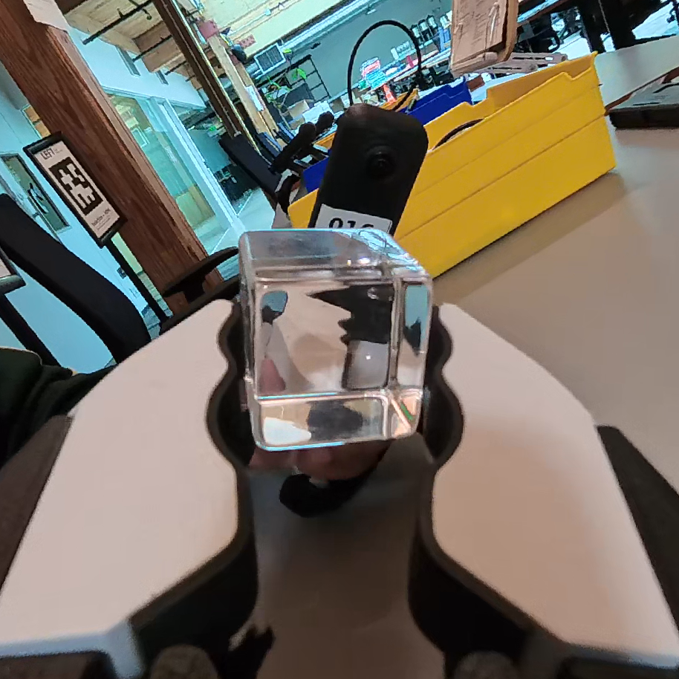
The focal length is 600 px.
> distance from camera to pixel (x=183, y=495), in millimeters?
80 millimeters
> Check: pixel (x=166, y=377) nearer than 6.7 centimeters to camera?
no
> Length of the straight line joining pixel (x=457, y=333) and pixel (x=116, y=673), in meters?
0.080 meters
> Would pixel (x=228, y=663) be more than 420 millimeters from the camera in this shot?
no
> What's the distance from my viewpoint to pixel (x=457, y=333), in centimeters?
11.6 centimeters
